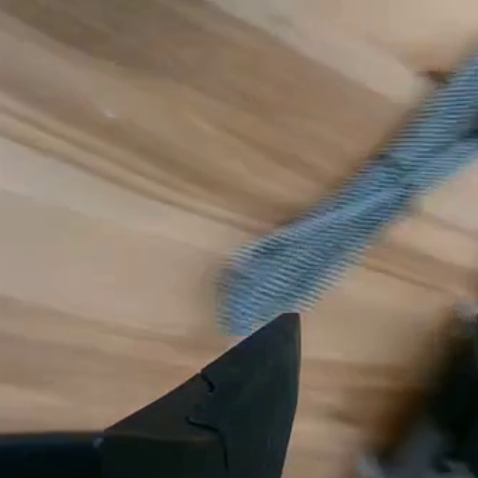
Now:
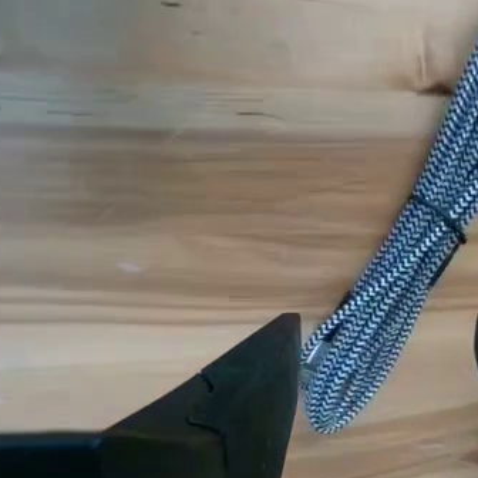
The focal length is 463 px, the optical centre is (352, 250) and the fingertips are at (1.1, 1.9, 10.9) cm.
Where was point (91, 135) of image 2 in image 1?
out of view
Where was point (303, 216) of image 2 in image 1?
[284, 133]
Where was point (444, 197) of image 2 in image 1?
[410, 165]
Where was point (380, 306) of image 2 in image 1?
[323, 241]
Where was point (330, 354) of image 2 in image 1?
[263, 272]
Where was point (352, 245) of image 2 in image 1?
[312, 176]
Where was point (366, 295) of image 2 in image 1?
[314, 226]
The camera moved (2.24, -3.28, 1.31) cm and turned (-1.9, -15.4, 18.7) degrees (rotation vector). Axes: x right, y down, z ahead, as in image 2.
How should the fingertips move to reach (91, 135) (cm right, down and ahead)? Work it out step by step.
Match in image 1: out of view, so can't triangulate
Depth ~ 12.8 cm
Right of the camera = (x - centre x) * depth / focal length = (91 - 352) * 12.8 / 463 = -7.2 cm
Down from the camera = (y - centre y) * depth / focal length = (135 - 250) * 12.8 / 463 = -3.2 cm
Offset = (right, down, depth) - fingertips = (-7.2, -3.2, 12.8) - (1.1, 1.9, 10.9) = (-8.3, -5.1, 1.9) cm
Between the fingers? no
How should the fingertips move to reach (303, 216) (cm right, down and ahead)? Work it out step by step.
Match in image 1: (284, 133)
Lens distortion: small
With the camera's turn undone = (284, 133) rotated by (1.9, 15.4, -18.7) degrees = (371, 126)
Shift in y = 126 - 216 = -90 px
Pixels from centre = 126 - 250 = -124 px
Depth = (focal length * move down - pixels from centre * move ahead) / shift = (463 * (-3.28) - (-124) * 1.31) / (-90) = (-1518.64 - (-162.44)) / (-90) = -1356.2 / (-90) = 15.1 cm
Right of the camera = (x - centre x) * depth / focal length = (303 - 352) * 15.1 / 463 = -1.6 cm
Down from the camera = (y - centre y) * depth / focal length = (216 - 250) * 15.1 / 463 = -1.1 cm
Offset = (right, down, depth) - fingertips = (-1.6, -1.1, 15.1) - (1.1, 1.9, 10.9) = (-2.7, -3.0, 4.2) cm
Between the fingers? no
